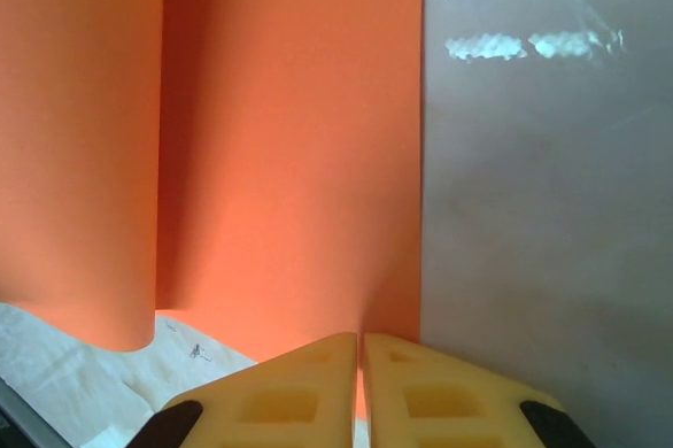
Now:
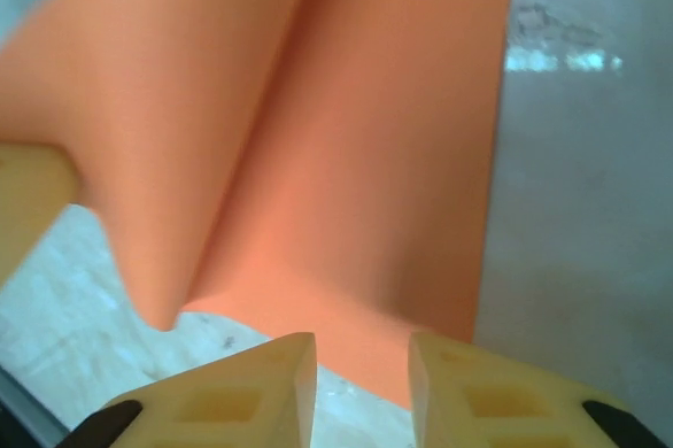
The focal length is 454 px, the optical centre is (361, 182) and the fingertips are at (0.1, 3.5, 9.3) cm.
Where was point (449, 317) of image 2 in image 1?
[400, 318]
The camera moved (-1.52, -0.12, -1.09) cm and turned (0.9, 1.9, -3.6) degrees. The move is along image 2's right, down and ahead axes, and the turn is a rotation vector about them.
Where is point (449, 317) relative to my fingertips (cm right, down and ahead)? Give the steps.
In image 1: (400, 318)
Lens distortion: small
Without the rotation = (400, 318) rotated by (-0.9, -1.9, 3.6) degrees = (376, 327)
Parallax in x = 376 - 449 = -73 px
Pixels from centre = 376 - 361 = 15 px
Depth = (focal length * move right - pixels from centre * move ahead) / parallax = (454 * (-1.52) - 15 * (-1.09)) / (-73) = (-690.08 - (-16.35)) / (-73) = -673.73 / (-73) = 9.2 cm
Right of the camera = (x - centre x) * depth / focal length = (449 - 361) * 9.2 / 454 = 1.8 cm
Down from the camera = (y - centre y) * depth / focal length = (317 - 182) * 9.2 / 454 = 2.7 cm
Offset = (right, down, depth) - fingertips = (1.8, 2.7, 9.2) - (0.1, 3.5, 9.3) = (1.7, -0.8, -0.1) cm
Between the fingers? yes
